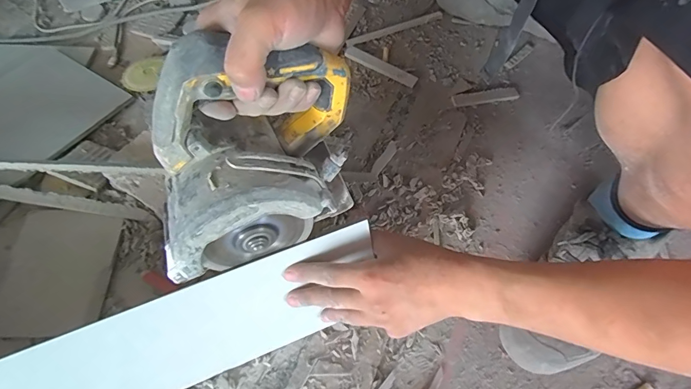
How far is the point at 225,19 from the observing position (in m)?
0.253

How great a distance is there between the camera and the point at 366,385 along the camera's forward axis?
40.4cm

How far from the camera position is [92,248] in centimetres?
47.8

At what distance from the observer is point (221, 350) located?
397 millimetres

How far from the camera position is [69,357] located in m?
0.332

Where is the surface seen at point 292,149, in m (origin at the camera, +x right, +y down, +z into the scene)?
(-0.045, -0.038, 0.332)

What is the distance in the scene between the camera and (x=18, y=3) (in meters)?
0.723

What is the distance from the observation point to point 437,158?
1.757ft

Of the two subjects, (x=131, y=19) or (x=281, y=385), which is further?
(x=131, y=19)

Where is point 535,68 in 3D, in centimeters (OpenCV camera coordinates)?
(30.4, -20.1, 62.1)

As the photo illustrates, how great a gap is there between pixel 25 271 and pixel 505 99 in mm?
684

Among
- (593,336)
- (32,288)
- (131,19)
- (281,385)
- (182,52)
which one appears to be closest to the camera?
(182,52)

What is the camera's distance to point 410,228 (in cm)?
48.5

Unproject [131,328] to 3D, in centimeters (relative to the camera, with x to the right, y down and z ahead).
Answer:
(-18.4, 11.5, 33.6)

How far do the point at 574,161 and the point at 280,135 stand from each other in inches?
16.94

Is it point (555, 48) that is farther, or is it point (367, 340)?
point (555, 48)

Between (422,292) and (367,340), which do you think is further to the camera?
(367,340)

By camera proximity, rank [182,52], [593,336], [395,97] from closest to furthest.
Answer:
1. [182,52]
2. [593,336]
3. [395,97]

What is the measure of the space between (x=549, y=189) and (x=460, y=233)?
147mm

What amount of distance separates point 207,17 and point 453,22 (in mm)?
531

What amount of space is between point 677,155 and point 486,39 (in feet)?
1.720

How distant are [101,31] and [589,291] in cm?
79.6

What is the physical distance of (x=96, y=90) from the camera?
582 millimetres
